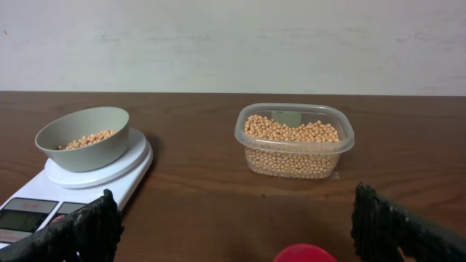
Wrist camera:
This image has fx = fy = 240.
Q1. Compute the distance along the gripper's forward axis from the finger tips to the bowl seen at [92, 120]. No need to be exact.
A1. 276 mm

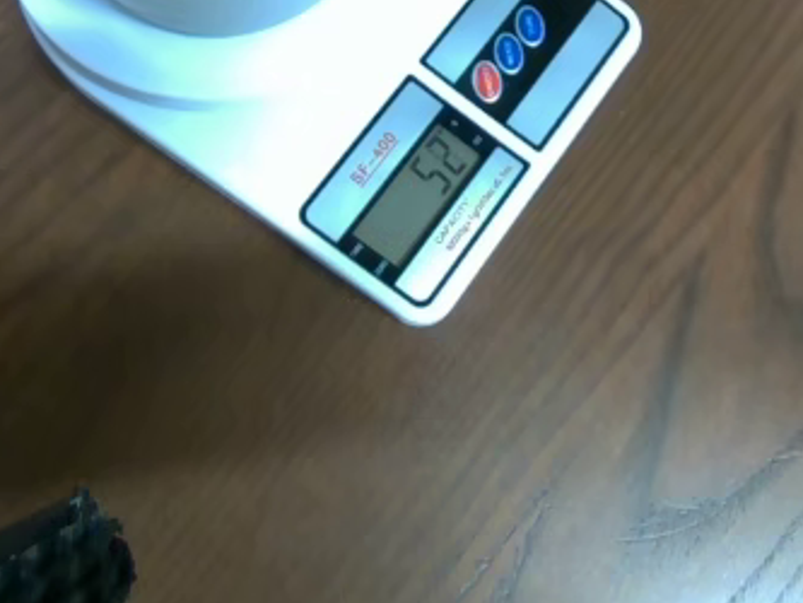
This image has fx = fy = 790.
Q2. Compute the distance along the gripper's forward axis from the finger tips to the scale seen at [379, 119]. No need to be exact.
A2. 205 mm

